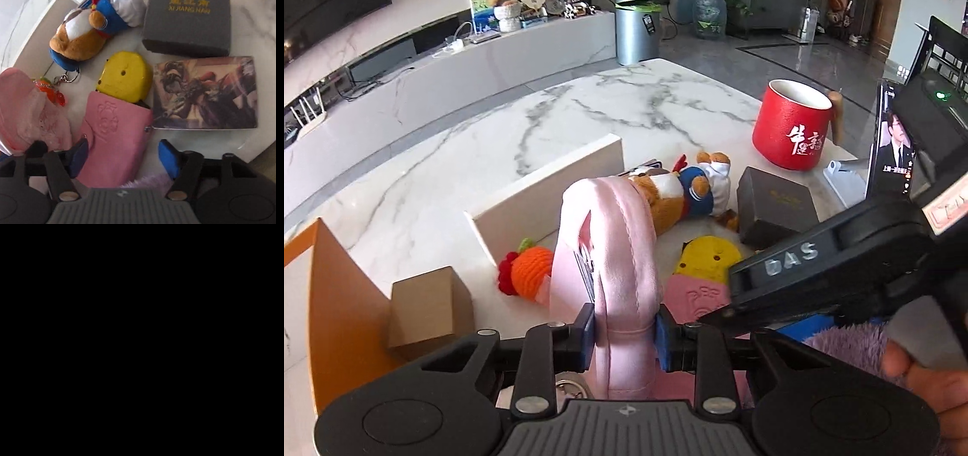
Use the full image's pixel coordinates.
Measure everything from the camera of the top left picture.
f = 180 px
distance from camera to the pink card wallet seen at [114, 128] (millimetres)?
The camera sees the pink card wallet seen at [114, 128] at a depth of 179mm.

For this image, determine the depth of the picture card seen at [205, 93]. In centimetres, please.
The camera is separated from the picture card seen at [205, 93] by 14.0cm.

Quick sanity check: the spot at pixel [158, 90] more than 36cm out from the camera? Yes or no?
no

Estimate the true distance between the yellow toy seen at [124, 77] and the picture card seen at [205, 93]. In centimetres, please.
Measured in 3D, the distance from the yellow toy seen at [124, 77] to the picture card seen at [205, 93] is 8.2cm.

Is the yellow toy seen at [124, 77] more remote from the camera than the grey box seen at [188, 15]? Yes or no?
yes

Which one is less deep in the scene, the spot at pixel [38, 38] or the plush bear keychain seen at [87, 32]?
The nearer to the camera, of the spot at pixel [38, 38] and the plush bear keychain seen at [87, 32], is the plush bear keychain seen at [87, 32].

